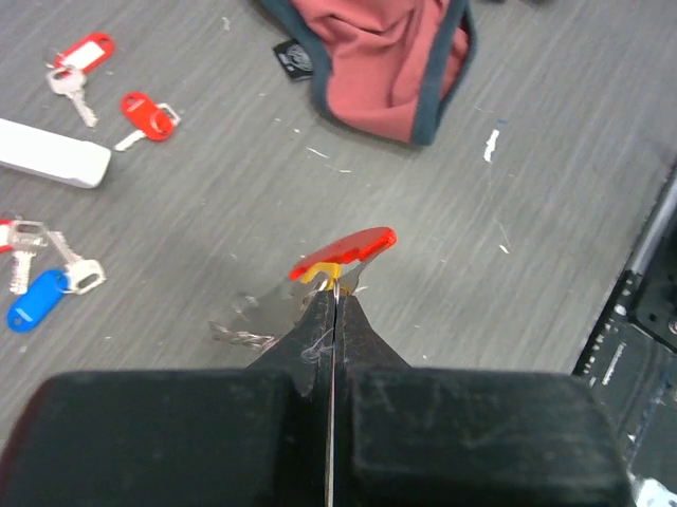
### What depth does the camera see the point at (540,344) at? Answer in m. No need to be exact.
About 0.33 meters.

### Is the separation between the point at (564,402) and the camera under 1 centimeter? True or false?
False.

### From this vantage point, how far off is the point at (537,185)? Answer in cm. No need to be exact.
About 35 centimeters.

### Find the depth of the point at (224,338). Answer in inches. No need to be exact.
About 12 inches.

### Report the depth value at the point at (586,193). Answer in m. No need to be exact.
About 0.36 meters.

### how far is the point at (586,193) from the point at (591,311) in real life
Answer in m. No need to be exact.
About 0.10 meters.

